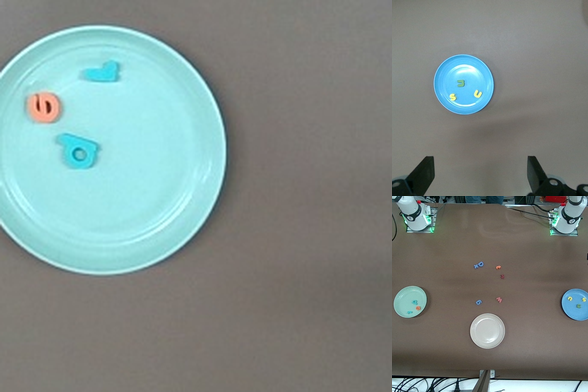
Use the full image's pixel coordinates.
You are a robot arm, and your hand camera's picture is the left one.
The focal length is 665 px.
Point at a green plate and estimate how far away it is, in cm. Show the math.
Location: (125, 216)
Edge pixels: (99, 26), (99, 274)
Span in the image = 274 − 26 = 248 px
True span ≈ 19.9 cm
Distance = focal length × true span ÷ span in the image = 665 × 19.9 ÷ 248 = 53.4 cm
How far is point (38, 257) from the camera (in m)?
0.541
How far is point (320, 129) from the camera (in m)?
0.545
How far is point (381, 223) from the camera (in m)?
0.559
